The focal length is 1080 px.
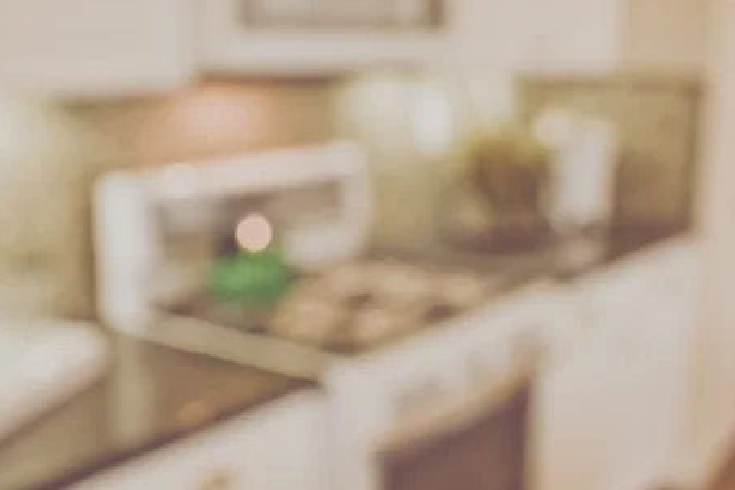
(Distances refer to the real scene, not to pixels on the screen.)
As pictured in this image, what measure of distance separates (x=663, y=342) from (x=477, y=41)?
1126mm

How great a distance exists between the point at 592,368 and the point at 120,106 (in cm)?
133

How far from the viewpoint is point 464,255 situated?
9.14ft

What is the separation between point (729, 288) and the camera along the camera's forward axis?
3.46 m

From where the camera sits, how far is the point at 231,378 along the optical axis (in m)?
1.85

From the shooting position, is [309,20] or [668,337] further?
[668,337]

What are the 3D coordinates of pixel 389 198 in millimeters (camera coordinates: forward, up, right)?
(2969, 127, 61)

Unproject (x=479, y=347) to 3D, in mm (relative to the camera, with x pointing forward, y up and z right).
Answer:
(2235, -212, 232)

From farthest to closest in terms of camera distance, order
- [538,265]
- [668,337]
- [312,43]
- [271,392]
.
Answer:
[668,337] → [538,265] → [312,43] → [271,392]

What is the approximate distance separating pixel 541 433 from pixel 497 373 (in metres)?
0.29

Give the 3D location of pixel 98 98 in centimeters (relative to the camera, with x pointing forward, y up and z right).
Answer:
(220, 29, -54)

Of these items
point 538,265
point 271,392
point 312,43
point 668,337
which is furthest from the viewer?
point 668,337

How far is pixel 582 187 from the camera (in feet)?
10.4

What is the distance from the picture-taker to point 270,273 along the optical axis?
231cm

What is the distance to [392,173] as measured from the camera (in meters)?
2.97

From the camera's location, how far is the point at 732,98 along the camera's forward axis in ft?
10.7

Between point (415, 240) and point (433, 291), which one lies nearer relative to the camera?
point (433, 291)

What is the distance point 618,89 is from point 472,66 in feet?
2.95

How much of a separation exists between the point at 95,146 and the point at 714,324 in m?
2.08

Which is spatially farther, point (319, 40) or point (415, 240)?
point (415, 240)

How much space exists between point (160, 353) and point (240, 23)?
0.64 metres

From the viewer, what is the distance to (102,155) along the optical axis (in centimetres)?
222

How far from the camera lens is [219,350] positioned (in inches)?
79.5
